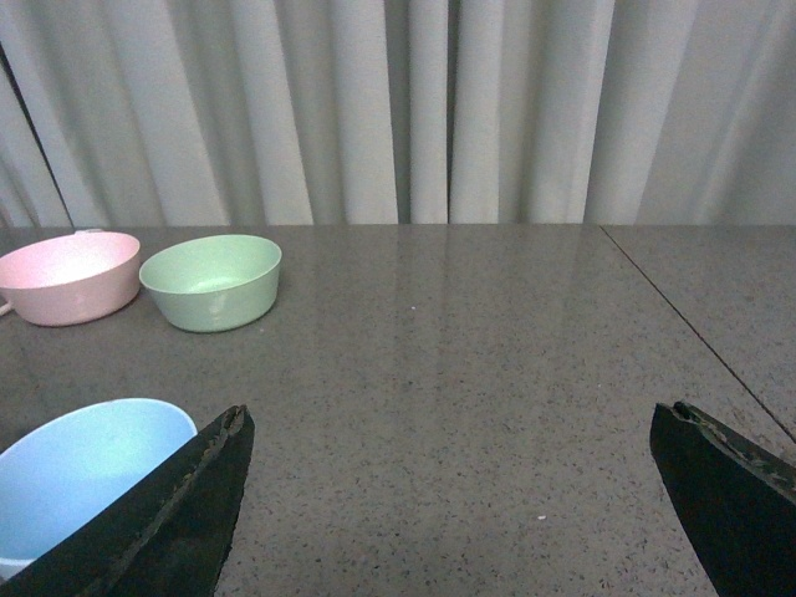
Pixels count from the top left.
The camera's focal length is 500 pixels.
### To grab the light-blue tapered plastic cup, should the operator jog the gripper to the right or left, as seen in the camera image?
Left.

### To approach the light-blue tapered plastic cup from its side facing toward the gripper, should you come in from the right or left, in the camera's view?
Right.

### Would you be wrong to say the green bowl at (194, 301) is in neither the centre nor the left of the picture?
Yes.

